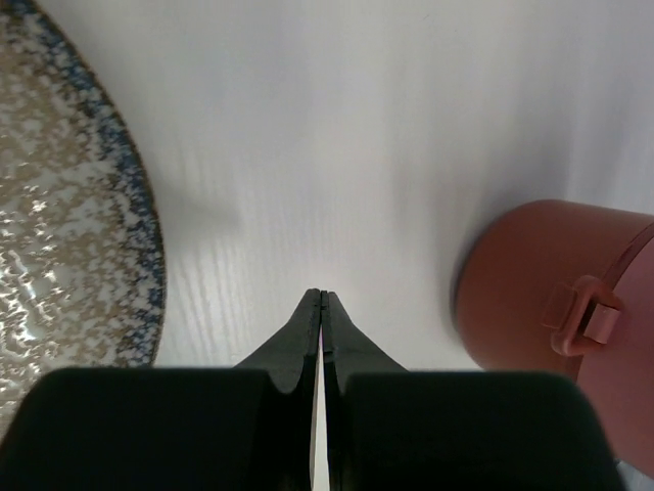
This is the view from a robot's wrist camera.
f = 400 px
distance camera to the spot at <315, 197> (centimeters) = 21
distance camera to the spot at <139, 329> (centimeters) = 17
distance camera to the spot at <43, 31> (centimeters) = 12
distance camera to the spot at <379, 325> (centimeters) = 26
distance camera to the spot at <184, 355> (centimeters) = 20
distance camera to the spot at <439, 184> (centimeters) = 26
